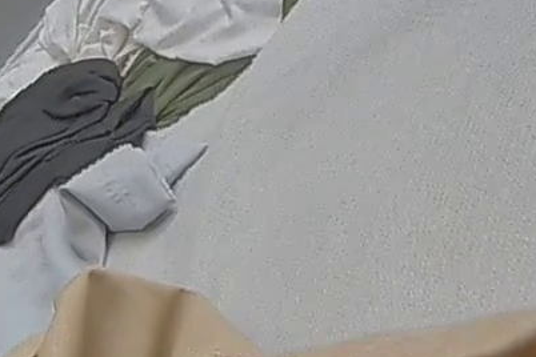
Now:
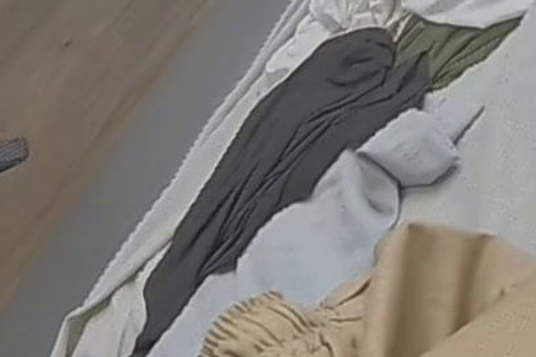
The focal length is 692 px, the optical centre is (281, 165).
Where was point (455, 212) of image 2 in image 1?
[160, 262]
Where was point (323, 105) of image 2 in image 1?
[35, 140]
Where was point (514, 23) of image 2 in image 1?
[247, 60]
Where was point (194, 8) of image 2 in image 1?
out of view
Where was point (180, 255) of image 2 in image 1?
out of view
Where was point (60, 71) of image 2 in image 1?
out of view
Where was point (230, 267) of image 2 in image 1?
out of view
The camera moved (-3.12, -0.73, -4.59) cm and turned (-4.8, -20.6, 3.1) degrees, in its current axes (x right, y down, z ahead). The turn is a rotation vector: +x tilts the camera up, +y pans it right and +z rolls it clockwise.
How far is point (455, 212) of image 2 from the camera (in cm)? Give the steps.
Match in image 1: (160, 262)
Lens distortion: small
With the camera's turn undone = (160, 262) rotated by (4.8, 20.6, -3.1) degrees = (415, 203)
Disparity in x = 415 - 455 = -40 px
Pixels from centre = 415 - 281 = 134 px
Depth = (focal length × move right - pixels from centre × move ahead) / disparity = (692 × (-3.12) - 134 × (-4.59)) / (-40) = (-2159.04 - (-615.06)) / (-40) = -1543.98 / (-40) = 38.6 cm
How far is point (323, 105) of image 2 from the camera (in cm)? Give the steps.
Match in image 1: (35, 140)
Lens distortion: too large to triangulate
Estimated depth ≈ 54.3 cm
